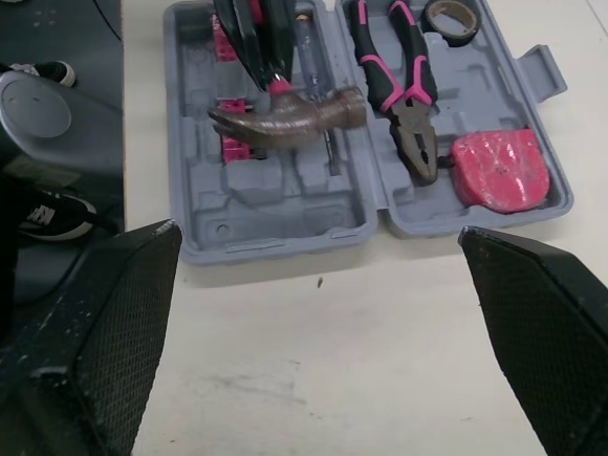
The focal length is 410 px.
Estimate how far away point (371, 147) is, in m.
0.259
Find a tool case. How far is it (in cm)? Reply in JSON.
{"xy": [262, 221], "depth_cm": 25.2}
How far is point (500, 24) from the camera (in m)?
0.335
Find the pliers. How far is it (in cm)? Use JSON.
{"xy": [407, 91], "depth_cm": 28.0}
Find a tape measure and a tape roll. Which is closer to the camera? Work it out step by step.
Tape measure: at (502, 168), depth ≈ 25.6 cm
Tape roll: at (451, 18), depth ≈ 32.2 cm
Compare the depths: 25.6 < 32.2
Closer to the camera: tape measure
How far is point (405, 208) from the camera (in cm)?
26.2
